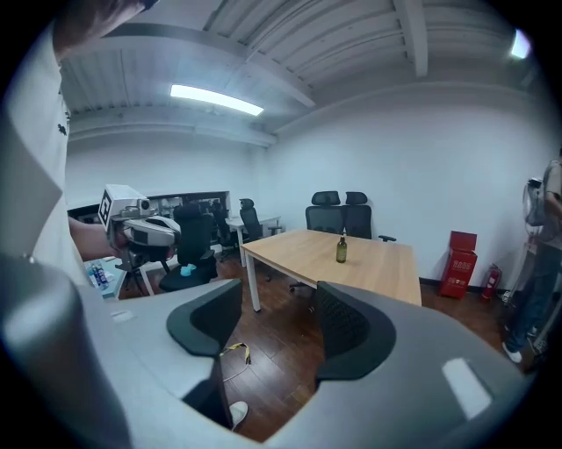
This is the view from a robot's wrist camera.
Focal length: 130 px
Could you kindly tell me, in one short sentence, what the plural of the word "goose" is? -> The plural of "goose" is "geese".
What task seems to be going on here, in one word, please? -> Grasping
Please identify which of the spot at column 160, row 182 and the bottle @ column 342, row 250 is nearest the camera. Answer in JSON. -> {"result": "bottle @ column 342, row 250"}
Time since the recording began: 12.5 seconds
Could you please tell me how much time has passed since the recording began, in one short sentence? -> 12.5 seconds have passed since the recording began.
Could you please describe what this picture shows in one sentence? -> A wide-angle view from a gripper shows an office-like room with a dark bottle on a wooden table, black chairs around it, and people at the sides.
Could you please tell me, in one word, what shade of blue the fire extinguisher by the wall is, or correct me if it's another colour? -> Red
